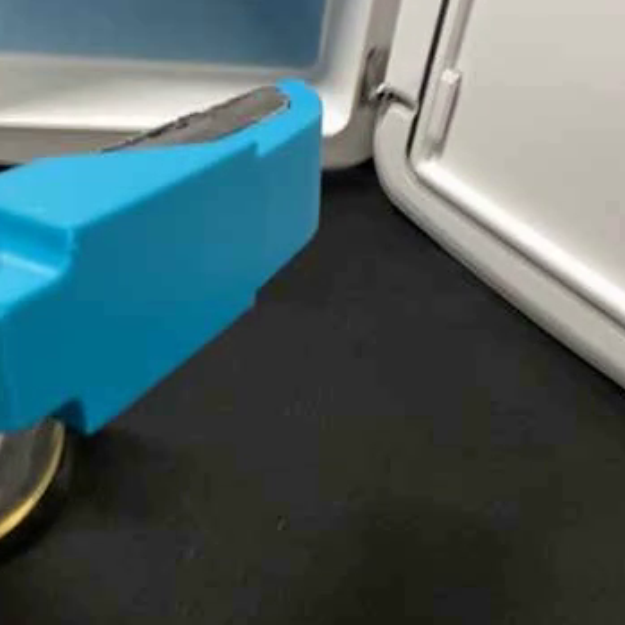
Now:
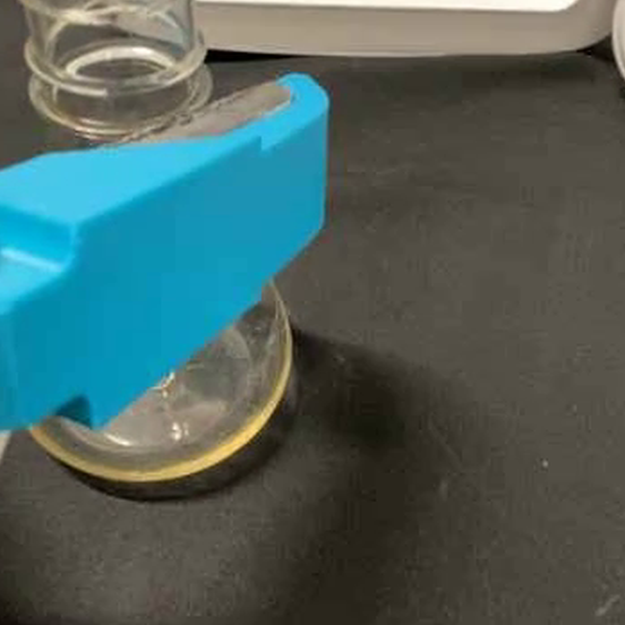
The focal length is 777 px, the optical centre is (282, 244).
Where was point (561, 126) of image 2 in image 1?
[333, 231]
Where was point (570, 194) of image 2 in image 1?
[333, 289]
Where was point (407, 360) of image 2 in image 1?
[175, 442]
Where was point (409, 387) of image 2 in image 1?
[174, 466]
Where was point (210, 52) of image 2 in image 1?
hidden
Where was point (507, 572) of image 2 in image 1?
[238, 620]
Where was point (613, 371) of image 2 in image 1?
[349, 441]
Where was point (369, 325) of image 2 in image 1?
[146, 412]
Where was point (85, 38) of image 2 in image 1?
out of view
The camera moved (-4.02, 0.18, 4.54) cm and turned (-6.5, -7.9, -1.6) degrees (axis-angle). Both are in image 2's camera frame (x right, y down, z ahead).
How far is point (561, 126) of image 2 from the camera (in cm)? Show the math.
Same point in image 1: (333, 231)
Lens distortion: small
Corrected for the turn = (333, 231) rotated by (6.5, 7.9, 1.6) degrees = (445, 144)
Shift in x = 445 - 561 = -116 px
Pixels from centre = 445 - 282 = 163 px
Depth = (focal length * move right - pixels from centre * move ahead) / shift = (777 * (-4.02) - 163 * 4.54) / (-116) = (-3123.54 - 740.02) / (-116) = -3863.56 / (-116) = 33.3 cm
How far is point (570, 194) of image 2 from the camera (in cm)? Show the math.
Same point in image 1: (333, 289)
Lens distortion: small
Corrected for the turn = (333, 289) rotated by (6.5, 7.9, 1.6) degrees = (442, 204)
Shift in x = 442 - 570 = -128 px
Pixels from centre = 442 - 282 = 160 px
Depth = (focal length * move right - pixels from centre * move ahead) / shift = (777 * (-4.02) - 160 * 4.54) / (-128) = (-3123.54 - 726.4) / (-128) = -3849.94 / (-128) = 30.1 cm
